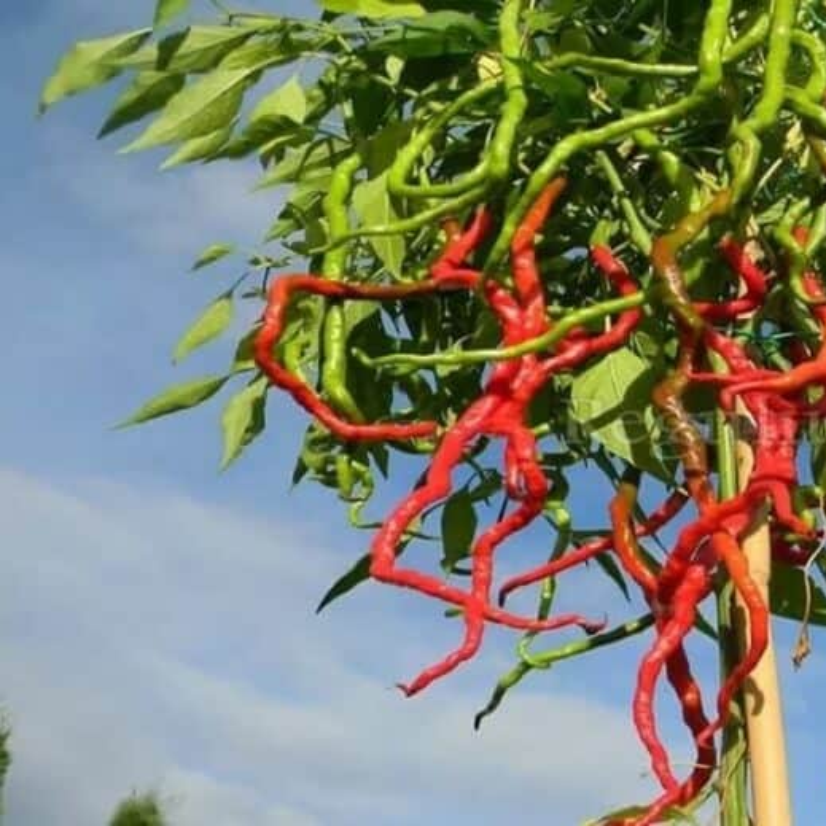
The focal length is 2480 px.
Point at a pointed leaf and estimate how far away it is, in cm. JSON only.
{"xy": [198, 110], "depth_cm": 124.3}
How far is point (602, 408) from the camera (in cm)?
116.6
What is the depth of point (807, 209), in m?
1.20
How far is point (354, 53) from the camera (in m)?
1.24
